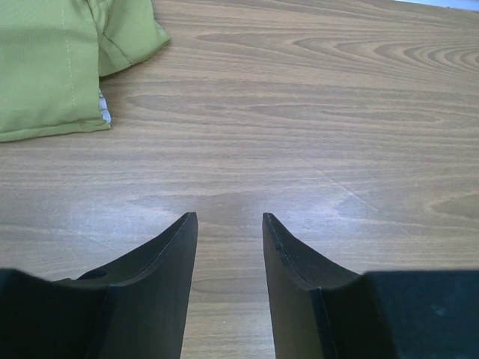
The horizontal offset in the image from the tool tip to the fabric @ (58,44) is 12.7 centimeters left.
Counting only the direction the gripper points, the fabric is ahead of the jaw tips by 13.2 centimeters.
